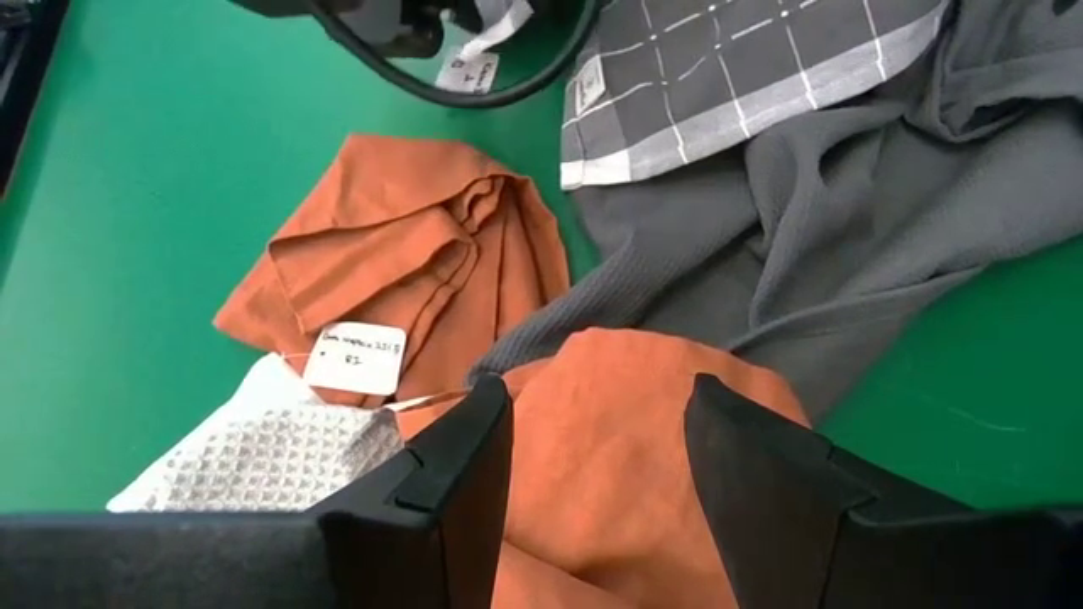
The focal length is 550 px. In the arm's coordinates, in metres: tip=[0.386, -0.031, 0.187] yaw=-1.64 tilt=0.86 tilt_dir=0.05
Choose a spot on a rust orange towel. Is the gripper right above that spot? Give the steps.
Rust orange towel: pixel (626, 457)
Going straight down, the gripper lands at: (614, 489)
Offset right in the image ≈ 0.005 m
Offset up in the image ≈ 0.009 m
Image right, in the arm's axes = (cos(yaw), sin(yaw)) = (cos(-1.64), sin(-1.64)) = (-0.069, -0.998)
Image up, in the arm's axes = (-sin(yaw), cos(yaw)) = (0.998, -0.069)
Move = offset right · image right + offset up · image up = 0.005 · (-0.069, -0.998) + 0.009 · (0.998, -0.069) = (0.009, -0.006) m
Goal = tip + move = (0.386, -0.031) + (0.009, -0.006) = (0.395, -0.037) m
Distance to move = √(0.009² + (-0.006)²) = 0.011 m
Lined up (within 0.02 m)? 0.011 < 0.02, so yes
